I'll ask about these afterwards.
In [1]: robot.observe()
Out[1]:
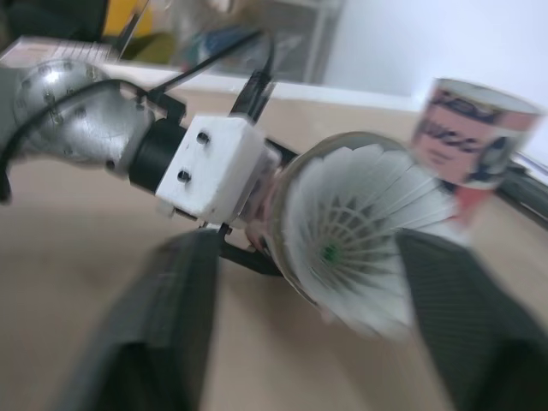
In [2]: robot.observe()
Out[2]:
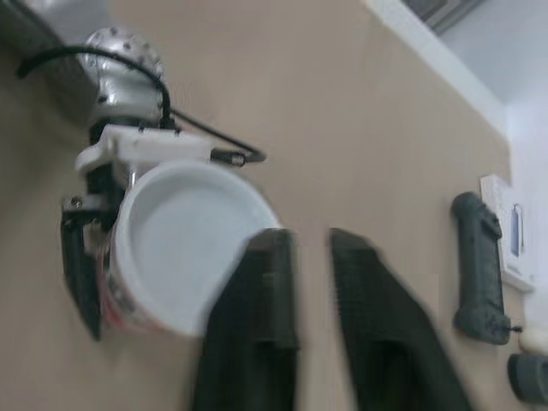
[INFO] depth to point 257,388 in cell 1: 184 mm.
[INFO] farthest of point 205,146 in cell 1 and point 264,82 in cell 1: Point 264,82 in cell 1.
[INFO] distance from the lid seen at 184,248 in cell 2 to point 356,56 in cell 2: 453 mm.
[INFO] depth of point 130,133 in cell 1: 191 mm.
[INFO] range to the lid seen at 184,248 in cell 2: 130 mm.
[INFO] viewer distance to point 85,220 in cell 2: 205 mm.
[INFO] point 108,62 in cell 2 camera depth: 221 mm.
